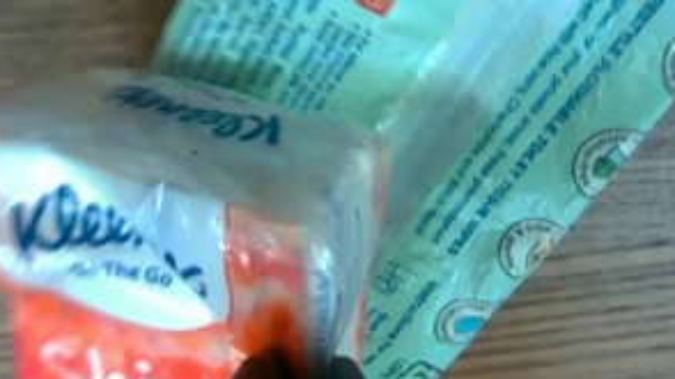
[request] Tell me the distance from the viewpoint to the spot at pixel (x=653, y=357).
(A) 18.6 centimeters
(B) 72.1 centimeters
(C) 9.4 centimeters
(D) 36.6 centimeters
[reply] A
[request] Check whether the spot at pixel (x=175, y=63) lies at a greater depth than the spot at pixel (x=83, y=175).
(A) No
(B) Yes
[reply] B
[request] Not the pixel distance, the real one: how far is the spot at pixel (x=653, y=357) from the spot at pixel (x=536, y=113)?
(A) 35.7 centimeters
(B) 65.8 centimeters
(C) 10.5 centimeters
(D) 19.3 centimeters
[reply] C
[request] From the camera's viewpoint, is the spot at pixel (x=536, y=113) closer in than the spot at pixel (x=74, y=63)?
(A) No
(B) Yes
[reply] B
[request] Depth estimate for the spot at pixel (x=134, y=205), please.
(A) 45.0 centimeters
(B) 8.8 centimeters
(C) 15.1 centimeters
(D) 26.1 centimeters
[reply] B
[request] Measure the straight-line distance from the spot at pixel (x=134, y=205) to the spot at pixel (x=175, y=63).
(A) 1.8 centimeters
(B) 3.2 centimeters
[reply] B
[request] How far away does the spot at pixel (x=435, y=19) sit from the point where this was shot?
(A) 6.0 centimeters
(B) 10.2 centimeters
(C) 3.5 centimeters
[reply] B
